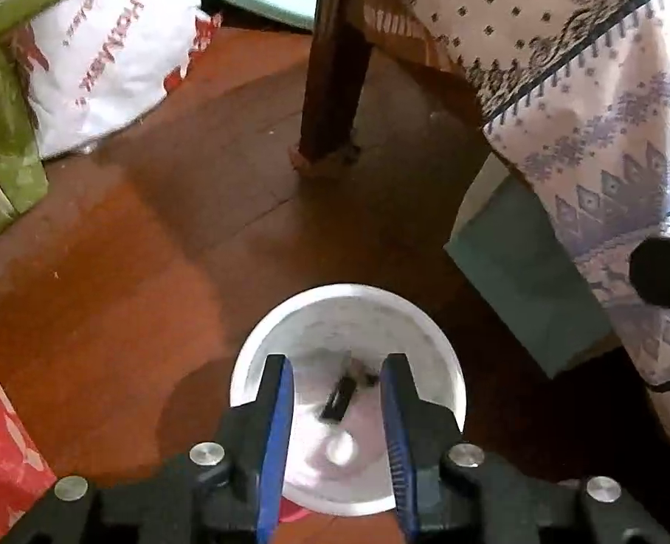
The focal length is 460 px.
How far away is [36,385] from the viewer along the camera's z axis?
0.475 meters

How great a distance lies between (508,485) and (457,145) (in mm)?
700

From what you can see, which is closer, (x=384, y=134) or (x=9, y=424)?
(x=9, y=424)

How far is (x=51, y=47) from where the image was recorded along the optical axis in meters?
0.485

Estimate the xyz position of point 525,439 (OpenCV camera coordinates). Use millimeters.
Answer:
(248, 222, 530)

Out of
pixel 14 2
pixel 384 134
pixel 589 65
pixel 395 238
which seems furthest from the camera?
pixel 384 134

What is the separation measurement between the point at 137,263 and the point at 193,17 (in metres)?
0.391

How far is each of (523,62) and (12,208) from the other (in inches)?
25.16

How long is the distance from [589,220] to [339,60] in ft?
1.069

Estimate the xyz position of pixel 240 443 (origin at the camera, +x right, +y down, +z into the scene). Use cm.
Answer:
(-1.9, 3.5, 8.5)

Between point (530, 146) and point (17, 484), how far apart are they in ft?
1.726

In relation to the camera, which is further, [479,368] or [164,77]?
[164,77]

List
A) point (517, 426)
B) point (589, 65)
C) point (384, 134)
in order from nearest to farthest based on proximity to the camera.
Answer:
point (589, 65) < point (517, 426) < point (384, 134)

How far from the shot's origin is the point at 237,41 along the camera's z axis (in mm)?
728

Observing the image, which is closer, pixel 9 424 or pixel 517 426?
pixel 9 424

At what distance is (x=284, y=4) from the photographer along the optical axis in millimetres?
697

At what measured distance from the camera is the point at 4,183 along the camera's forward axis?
1.590 feet

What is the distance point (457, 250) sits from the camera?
60.8 centimetres

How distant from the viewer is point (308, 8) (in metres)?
0.707

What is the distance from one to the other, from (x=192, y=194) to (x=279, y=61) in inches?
11.81

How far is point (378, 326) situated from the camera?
413 millimetres

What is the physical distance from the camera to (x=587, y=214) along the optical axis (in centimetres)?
24.3

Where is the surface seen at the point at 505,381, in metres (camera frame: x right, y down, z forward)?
(0.225, 0.146, 0.559)
